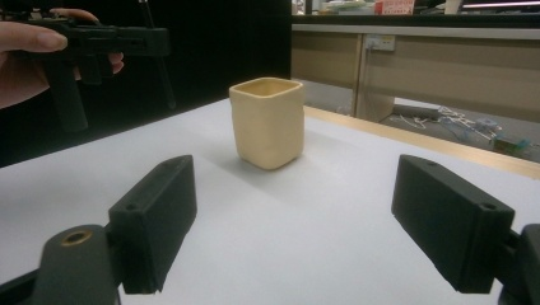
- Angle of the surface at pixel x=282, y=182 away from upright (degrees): 90°
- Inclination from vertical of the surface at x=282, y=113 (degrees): 0°
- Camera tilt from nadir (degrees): 61°
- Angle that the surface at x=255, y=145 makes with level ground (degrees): 87°
